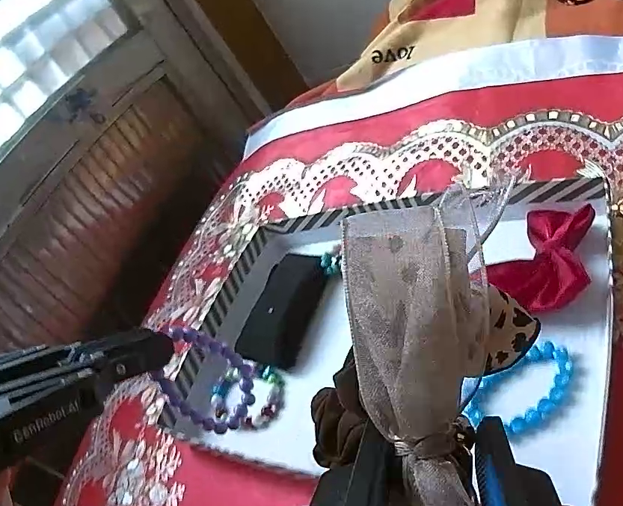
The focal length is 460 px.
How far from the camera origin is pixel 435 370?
3.86 inches

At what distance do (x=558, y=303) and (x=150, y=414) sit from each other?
1.310ft

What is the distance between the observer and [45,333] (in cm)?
60.0

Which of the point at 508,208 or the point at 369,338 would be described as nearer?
the point at 369,338

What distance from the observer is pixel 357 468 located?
91mm

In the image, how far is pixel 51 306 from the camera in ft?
2.004

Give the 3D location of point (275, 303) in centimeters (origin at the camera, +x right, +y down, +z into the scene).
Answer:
(-3.0, 4.1, 38.6)

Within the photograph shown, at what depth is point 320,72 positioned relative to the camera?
92.8cm

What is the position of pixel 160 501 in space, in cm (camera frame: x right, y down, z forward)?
(-14.5, 20.7, 35.0)

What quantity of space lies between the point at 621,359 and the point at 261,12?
904 millimetres

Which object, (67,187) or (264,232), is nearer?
(264,232)

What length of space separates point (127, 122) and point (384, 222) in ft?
2.355

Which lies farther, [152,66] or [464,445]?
[152,66]

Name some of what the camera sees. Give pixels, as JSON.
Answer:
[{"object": "window", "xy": [10, 47]}]

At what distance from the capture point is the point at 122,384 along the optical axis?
20.44 inches

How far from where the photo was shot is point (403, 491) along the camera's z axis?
0.094 metres

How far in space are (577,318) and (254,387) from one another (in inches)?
10.05

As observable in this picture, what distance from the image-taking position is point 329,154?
517mm
